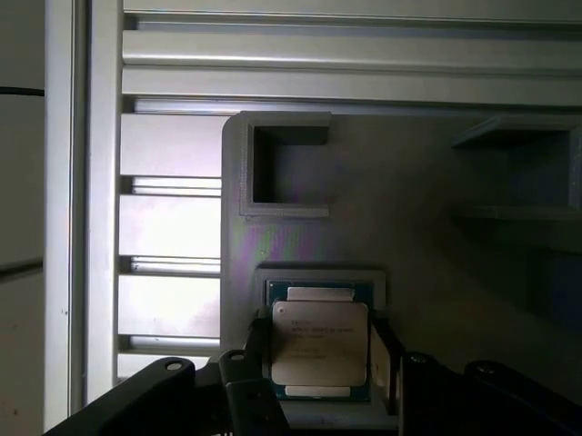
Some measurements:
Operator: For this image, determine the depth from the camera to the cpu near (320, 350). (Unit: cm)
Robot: 15.7 cm
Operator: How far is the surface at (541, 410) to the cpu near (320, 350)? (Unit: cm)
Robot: 8.8 cm
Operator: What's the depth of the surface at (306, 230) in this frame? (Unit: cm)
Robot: 16.9 cm
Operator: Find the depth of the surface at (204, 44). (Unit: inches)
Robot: 6.8 in
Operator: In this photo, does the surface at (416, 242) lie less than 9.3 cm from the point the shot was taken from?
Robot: no
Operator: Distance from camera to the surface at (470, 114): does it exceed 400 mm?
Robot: no
